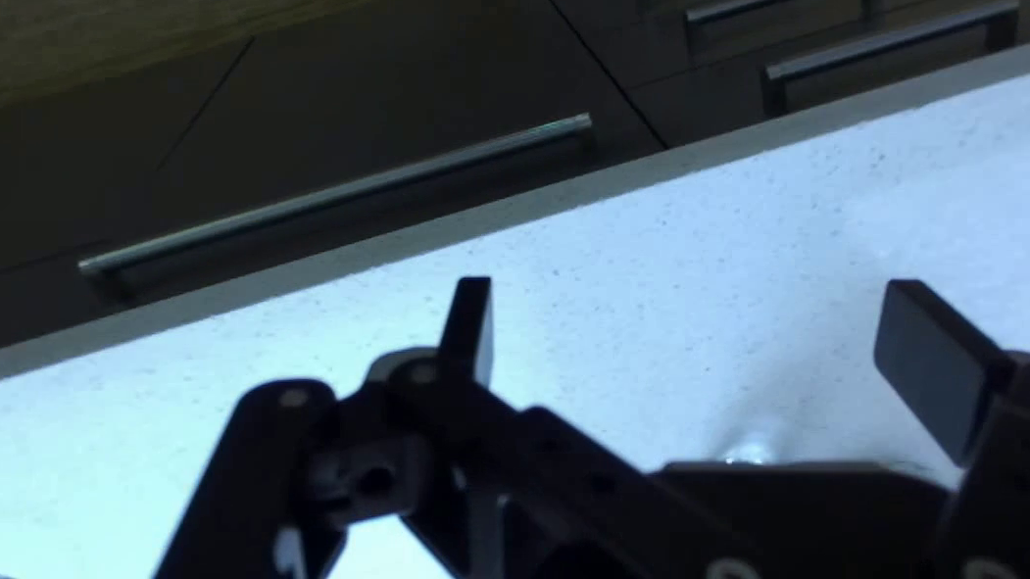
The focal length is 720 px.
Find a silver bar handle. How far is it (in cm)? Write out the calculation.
Position in the image: (250, 219)
Edges: (81, 271), (591, 120)
Size in the image = sqrt((591 - 81)**2 + (271 - 120)**2) = 532 px
Actual size ~ 33.4 cm
Depth = focal length * actual size / size in the image = 720 * 33.4 / 532 = 45.2 cm
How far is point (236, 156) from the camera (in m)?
0.634
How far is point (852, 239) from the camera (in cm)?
44.0
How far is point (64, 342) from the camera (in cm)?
41.1
